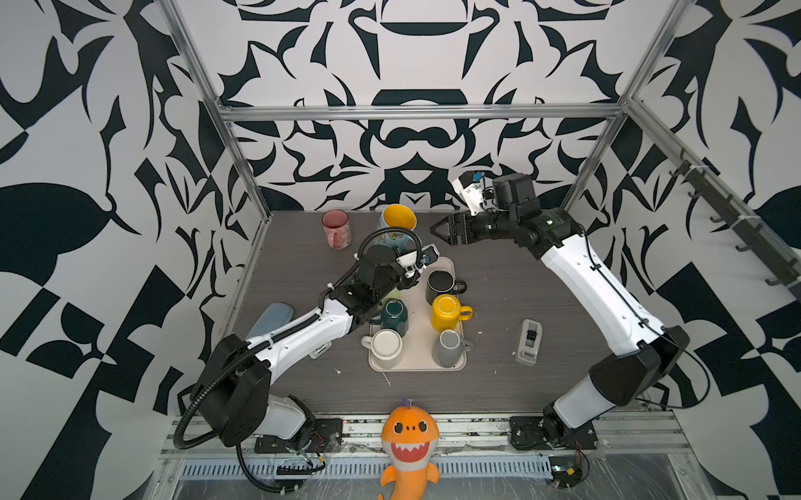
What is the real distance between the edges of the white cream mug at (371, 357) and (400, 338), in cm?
8.9
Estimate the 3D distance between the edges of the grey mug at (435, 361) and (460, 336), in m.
0.107
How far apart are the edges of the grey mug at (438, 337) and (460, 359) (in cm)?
10.4
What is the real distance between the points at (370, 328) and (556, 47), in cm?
91.9
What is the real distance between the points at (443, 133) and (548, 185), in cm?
46.7
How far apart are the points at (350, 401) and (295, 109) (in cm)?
84.3
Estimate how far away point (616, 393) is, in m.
0.466
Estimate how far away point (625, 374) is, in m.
0.437
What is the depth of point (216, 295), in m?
0.972
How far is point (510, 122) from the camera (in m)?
1.001
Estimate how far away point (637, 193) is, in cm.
90.6
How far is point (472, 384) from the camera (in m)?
0.835
